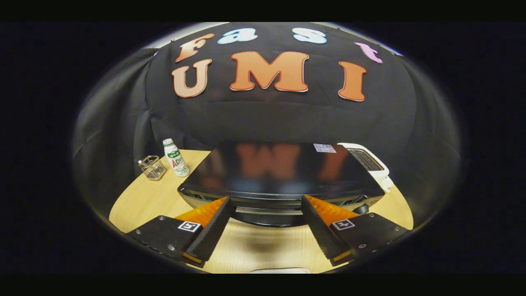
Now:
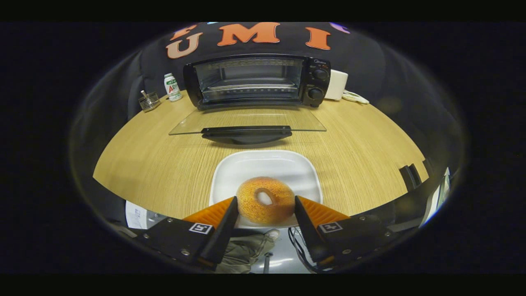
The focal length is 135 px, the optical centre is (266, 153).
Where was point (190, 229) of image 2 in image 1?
on the gripper
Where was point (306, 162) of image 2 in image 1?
out of view
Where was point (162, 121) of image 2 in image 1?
hidden
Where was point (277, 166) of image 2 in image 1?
out of view
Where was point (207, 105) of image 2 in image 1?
hidden
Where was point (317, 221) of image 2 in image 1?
on the gripper
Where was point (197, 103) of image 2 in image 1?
hidden
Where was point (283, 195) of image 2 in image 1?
out of view
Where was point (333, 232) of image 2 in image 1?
on the gripper
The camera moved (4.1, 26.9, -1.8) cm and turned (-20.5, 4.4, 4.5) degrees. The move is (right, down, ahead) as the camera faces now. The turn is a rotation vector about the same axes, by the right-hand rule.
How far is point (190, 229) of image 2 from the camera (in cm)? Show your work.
In image 1: it moves with the camera, so can't triangulate
Depth ≈ 6.6 cm
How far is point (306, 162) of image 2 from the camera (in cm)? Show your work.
In image 1: out of view, so can't triangulate
Depth ≈ 19.3 cm
